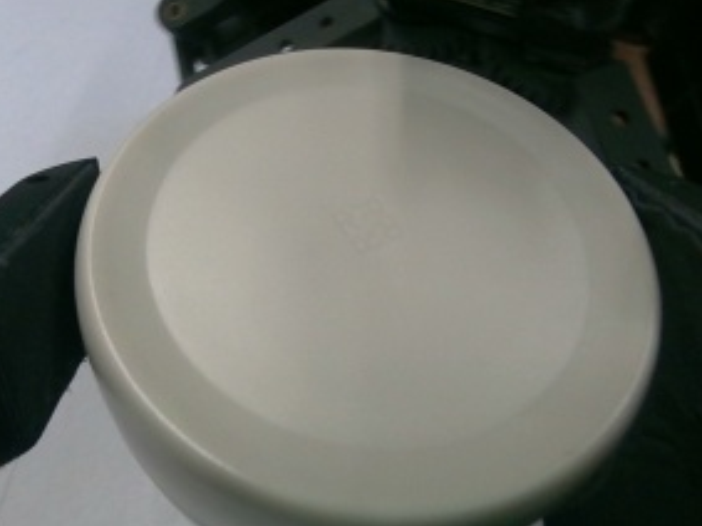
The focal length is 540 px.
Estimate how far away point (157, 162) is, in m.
0.083
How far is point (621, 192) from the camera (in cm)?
8.5
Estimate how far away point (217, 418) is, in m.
0.064
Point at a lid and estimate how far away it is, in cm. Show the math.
Pixel: (370, 313)
Edges: (78, 291), (656, 291)
Size in pixels = 656 − 78 = 578 px
Real size ≈ 8.1 cm
Depth = focal length × real size ÷ size in pixels = 540 × 8.1 ÷ 578 = 7.6 cm
